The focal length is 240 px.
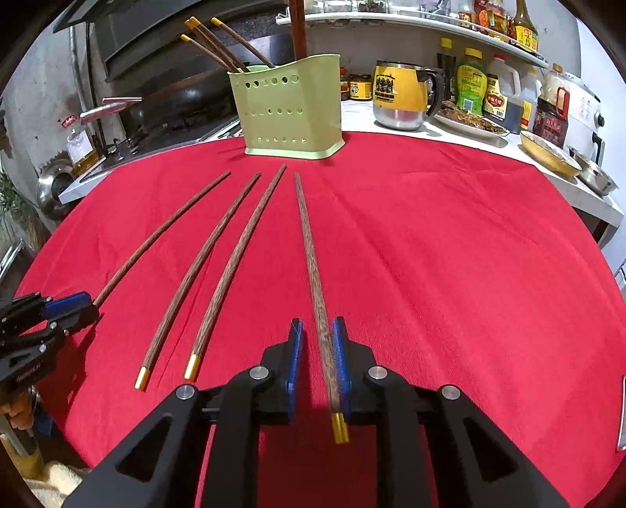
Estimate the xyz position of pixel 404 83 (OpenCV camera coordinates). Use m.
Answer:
(0.147, -0.305, 0.294)

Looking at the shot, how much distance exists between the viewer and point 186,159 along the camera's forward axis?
0.354 metres

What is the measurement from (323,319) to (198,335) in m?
0.076

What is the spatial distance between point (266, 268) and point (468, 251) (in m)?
0.156

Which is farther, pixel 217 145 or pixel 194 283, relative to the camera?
pixel 217 145

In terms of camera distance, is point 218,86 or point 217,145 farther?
point 218,86

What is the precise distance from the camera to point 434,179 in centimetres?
23.3

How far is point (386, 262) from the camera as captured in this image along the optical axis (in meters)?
0.162

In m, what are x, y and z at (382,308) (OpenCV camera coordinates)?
(0.040, 0.025, 0.139)

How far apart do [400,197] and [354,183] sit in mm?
49

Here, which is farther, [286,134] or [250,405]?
[286,134]

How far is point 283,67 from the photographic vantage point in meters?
0.200

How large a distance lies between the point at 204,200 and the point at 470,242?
0.882 ft

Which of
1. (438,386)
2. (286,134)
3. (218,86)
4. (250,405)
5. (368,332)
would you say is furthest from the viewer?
(218,86)

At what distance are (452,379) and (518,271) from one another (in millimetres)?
114

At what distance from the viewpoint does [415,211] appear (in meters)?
0.197

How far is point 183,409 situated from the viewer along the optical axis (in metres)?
0.056

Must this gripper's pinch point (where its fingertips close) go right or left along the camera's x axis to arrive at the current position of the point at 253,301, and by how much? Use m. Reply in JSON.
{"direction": "left", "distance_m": 0.041}

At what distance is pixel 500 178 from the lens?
0.783 ft

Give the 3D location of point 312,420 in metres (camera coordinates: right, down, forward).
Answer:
(-0.002, 0.075, 0.100)

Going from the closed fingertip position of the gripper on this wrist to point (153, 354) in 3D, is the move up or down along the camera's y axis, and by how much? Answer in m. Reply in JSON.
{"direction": "down", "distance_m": 0.020}

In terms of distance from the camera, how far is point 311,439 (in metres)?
0.094

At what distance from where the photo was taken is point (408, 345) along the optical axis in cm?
12.2

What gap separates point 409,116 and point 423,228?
29.1cm

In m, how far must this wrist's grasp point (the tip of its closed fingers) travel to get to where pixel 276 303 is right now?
0.034

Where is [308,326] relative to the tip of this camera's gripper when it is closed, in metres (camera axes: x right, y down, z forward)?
(-0.005, -0.002, 0.007)

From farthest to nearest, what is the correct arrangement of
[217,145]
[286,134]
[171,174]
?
[217,145] → [171,174] → [286,134]
